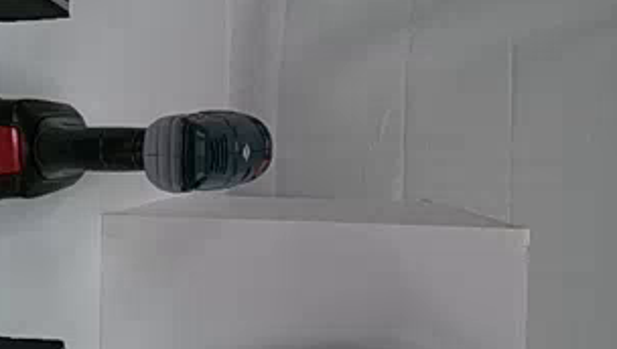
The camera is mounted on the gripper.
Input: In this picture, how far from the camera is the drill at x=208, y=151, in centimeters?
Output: 22.8 centimeters
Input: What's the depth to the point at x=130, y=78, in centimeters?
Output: 48.1 centimeters
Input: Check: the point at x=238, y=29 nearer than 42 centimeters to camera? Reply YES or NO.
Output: NO
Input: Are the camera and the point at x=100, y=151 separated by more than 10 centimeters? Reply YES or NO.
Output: YES
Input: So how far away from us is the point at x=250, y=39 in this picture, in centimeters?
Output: 97.2 centimeters
